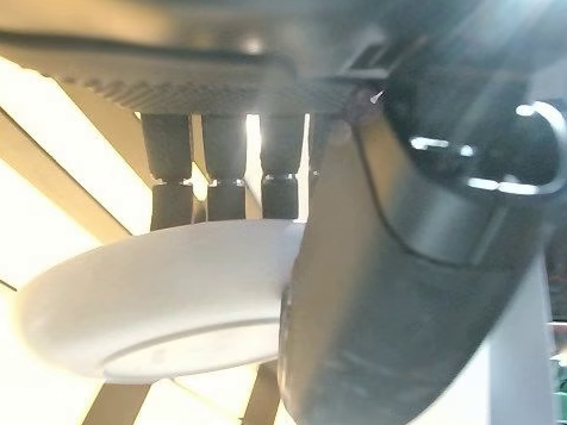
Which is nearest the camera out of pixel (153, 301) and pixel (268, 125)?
pixel (153, 301)
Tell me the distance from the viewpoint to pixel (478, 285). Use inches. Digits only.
2.1
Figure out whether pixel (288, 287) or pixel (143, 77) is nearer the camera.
pixel (143, 77)
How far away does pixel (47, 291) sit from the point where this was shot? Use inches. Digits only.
3.7
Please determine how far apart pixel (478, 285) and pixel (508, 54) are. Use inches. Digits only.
1.7
